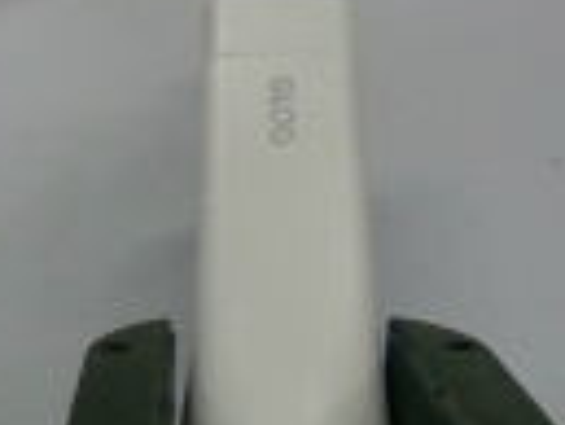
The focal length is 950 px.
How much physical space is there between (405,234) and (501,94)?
0.118ft

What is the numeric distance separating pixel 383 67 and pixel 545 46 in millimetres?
30

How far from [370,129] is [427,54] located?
0.021m

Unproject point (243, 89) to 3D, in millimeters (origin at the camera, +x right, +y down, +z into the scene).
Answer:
(-4, -12, 100)

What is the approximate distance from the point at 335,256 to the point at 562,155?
3.54 inches

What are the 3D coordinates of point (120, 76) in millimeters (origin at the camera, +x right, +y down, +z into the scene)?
(-29, -24, 170)

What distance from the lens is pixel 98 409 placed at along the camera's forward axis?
0.073 m

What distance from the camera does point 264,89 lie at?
0.100m

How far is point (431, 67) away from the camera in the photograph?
0.578 ft

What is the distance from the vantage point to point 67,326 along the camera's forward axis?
13.9cm

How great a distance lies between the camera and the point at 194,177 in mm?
158

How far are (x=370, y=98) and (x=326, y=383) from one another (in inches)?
3.83

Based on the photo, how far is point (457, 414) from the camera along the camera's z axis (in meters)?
0.072

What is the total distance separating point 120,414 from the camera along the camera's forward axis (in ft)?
0.239

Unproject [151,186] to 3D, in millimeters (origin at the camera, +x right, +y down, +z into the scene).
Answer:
(-22, -4, 156)

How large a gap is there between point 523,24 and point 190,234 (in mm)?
77

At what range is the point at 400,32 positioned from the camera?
0.181 m

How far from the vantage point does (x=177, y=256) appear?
0.148 metres
